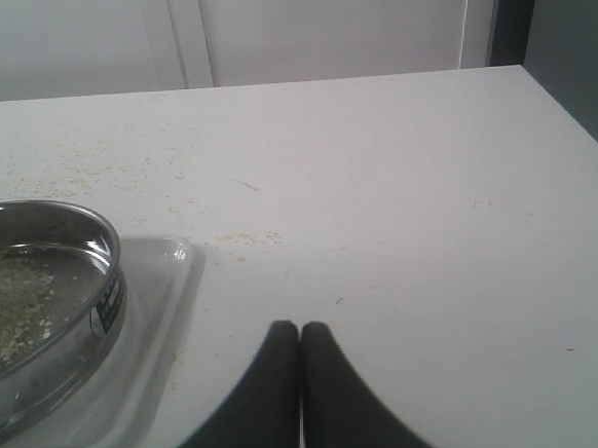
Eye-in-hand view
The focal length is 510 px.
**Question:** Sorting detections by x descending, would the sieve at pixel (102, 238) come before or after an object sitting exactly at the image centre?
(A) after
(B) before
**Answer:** (A) after

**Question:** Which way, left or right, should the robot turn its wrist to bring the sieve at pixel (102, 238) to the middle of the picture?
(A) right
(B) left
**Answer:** (B) left

